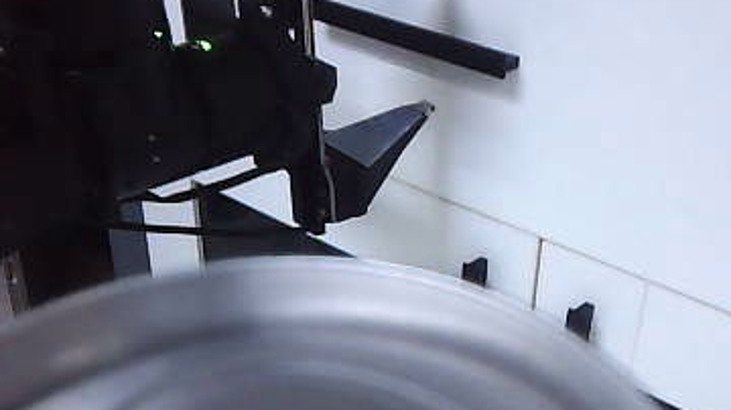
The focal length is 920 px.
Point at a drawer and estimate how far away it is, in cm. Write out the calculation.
Location: (571, 281)
Opposite edges: (539, 284), (639, 325)
Size in pixels = √((639 - 539)² + (325 - 284)²) = 108 px
Real size ≈ 6.6 cm
Depth = focal length · real size / size in pixels = 920 · 6.6 / 108 = 56.2 cm
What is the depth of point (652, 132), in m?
0.465
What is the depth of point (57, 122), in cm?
35.6
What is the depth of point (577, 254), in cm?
52.7
